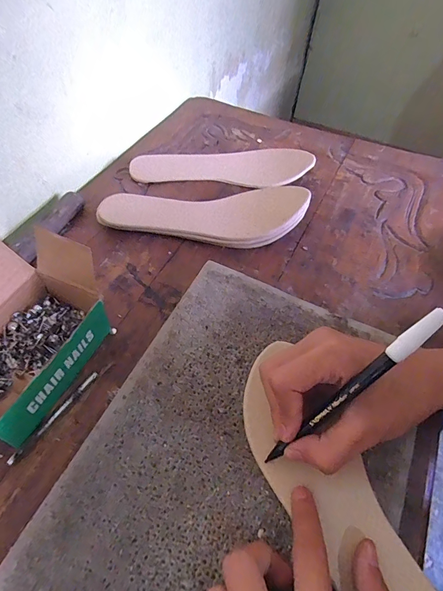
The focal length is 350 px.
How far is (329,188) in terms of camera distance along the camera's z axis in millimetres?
471

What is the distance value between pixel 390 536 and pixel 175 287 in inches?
10.33

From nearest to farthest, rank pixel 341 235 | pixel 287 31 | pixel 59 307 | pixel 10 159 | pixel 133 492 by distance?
pixel 133 492 → pixel 59 307 → pixel 10 159 → pixel 341 235 → pixel 287 31

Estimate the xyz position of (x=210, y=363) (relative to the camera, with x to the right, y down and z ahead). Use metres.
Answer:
(-0.010, 0.057, 0.297)

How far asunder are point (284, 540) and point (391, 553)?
2.56 inches

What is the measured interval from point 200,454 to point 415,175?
18.52 inches

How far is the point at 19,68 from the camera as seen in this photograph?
0.327m

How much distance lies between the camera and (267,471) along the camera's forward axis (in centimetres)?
24.5

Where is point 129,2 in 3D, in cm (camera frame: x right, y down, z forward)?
(-10.8, -34.3, 41.2)

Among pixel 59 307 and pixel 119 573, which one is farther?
pixel 59 307

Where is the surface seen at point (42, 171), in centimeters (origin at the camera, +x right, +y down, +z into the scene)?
(-20.2, -14.0, 39.6)

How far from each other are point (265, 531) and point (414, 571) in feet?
0.295

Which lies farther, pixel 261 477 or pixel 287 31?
pixel 287 31

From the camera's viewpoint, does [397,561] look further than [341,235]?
No

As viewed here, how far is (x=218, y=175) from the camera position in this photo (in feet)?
1.538

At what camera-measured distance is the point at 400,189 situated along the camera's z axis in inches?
18.59

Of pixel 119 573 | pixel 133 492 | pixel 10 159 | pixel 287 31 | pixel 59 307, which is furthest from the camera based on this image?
pixel 287 31

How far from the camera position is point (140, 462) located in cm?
24.9

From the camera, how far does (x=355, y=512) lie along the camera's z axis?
22.9cm

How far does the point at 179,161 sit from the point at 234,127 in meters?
0.131

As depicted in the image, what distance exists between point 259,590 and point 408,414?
0.431 feet

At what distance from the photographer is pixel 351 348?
0.738 feet

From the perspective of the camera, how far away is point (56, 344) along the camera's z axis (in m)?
0.300
